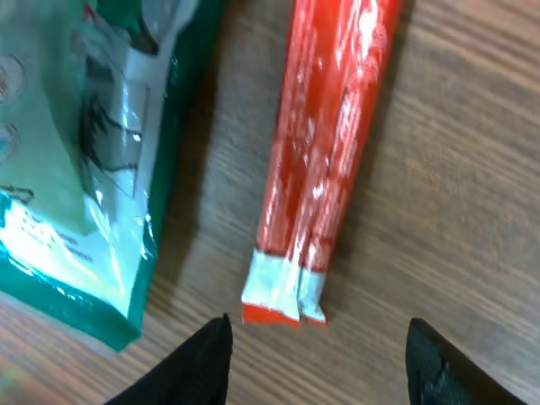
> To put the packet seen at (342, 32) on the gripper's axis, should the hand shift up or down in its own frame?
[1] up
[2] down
[1] up
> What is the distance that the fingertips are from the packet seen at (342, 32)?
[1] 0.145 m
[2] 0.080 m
[2] 0.080 m
